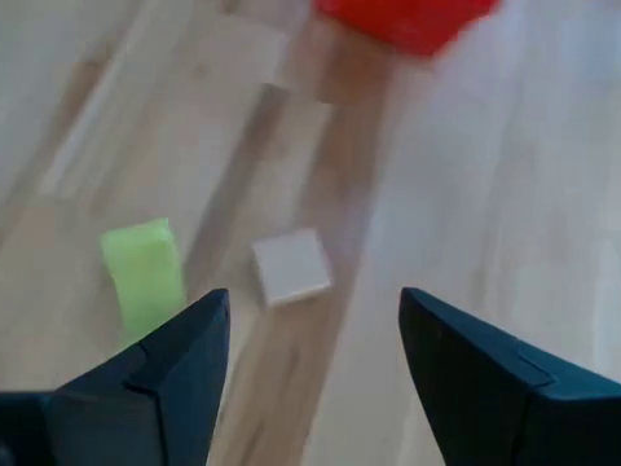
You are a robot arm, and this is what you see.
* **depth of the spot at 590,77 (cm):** 30.0
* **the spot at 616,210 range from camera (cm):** 27.0
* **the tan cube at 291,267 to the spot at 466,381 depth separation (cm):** 11.6
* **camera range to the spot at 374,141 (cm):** 25.5
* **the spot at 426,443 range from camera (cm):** 20.9
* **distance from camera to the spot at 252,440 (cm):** 19.5
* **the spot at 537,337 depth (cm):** 23.6
